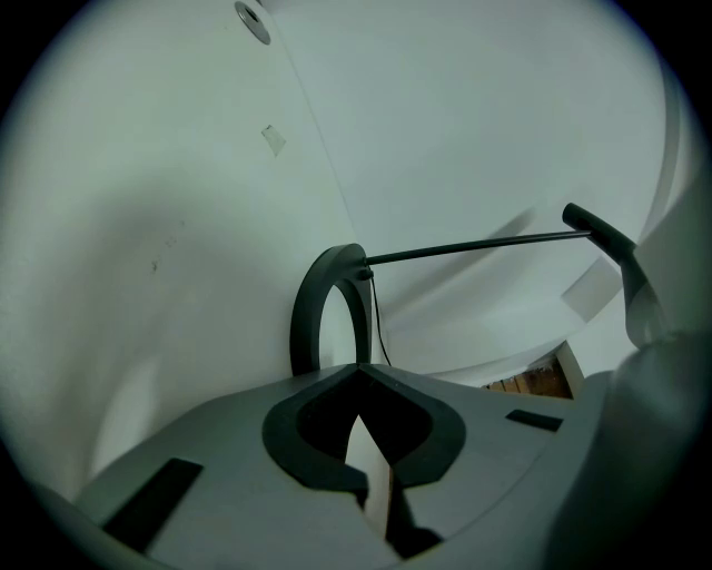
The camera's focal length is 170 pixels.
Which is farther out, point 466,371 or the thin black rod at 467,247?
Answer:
Point 466,371.
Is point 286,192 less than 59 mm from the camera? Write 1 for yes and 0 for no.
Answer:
0
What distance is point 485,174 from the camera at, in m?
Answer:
0.20 m.
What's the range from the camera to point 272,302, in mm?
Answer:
83 mm.
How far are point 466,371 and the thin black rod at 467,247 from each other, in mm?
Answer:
394 mm.
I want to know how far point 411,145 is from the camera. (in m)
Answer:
0.19 m.
